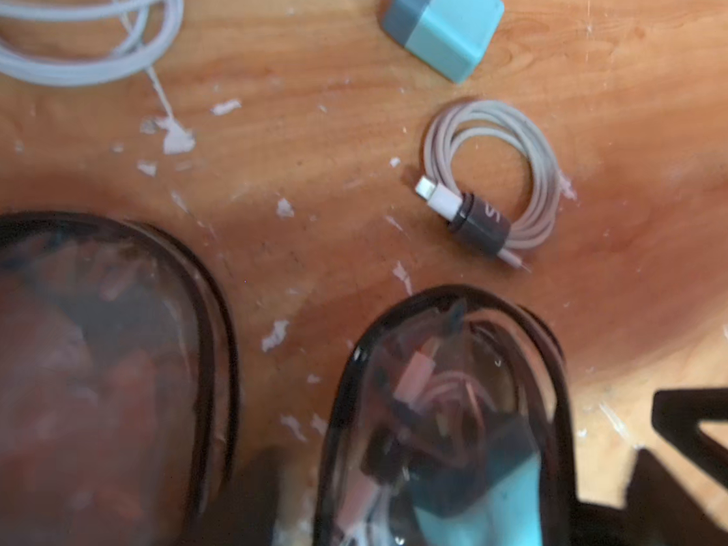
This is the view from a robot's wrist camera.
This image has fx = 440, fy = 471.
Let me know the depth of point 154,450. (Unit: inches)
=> 6.2in.
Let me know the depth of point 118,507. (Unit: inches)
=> 6.0in.
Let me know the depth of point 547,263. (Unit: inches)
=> 7.9in.
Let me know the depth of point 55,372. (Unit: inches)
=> 6.1in.
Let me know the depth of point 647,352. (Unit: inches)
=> 8.1in.
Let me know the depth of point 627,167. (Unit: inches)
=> 8.8in.
